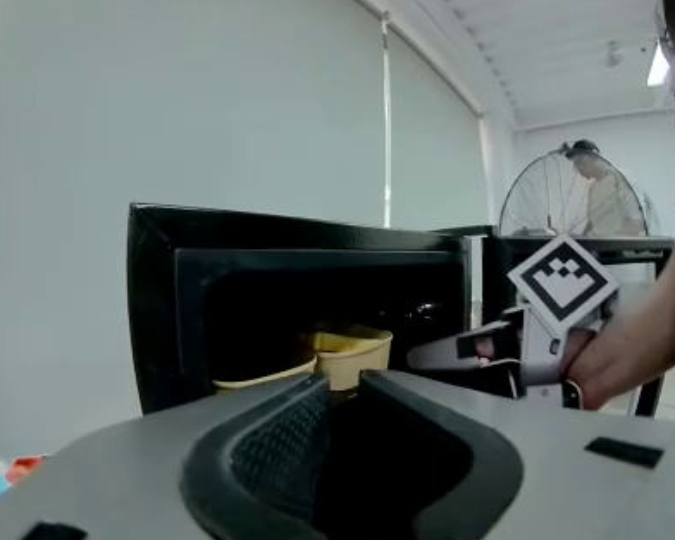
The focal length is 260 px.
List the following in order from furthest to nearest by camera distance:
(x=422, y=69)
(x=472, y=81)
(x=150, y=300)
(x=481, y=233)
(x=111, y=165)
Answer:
(x=472, y=81)
(x=422, y=69)
(x=111, y=165)
(x=481, y=233)
(x=150, y=300)

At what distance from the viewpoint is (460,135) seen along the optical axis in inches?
77.85

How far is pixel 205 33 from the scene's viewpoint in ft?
2.025

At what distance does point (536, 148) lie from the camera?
8.770ft

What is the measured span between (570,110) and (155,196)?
4.149 meters

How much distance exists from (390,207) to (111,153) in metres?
1.213

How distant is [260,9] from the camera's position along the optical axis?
2.369 ft

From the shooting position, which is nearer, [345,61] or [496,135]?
[345,61]

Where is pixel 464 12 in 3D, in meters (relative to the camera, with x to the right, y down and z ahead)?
(0.973, -1.958, 1.302)

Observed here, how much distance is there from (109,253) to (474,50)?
9.232 ft

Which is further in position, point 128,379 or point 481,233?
point 128,379

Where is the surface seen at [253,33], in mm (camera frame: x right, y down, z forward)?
(-328, -891, 730)

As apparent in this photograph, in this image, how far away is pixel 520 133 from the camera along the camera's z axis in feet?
9.137

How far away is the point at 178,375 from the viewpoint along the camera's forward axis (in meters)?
0.110

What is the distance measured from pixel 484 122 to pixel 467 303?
2.973 m

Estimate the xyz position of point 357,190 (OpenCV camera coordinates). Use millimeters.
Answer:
(92, -374, 1168)

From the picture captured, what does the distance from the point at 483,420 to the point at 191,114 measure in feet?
3.038

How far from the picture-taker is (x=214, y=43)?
64.6 centimetres

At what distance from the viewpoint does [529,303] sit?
0.167m

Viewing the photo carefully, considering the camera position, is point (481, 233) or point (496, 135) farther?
point (496, 135)

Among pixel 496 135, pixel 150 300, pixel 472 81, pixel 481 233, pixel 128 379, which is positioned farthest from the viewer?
pixel 496 135

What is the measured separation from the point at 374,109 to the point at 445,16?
1155 mm

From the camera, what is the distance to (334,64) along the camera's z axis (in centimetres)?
100.3
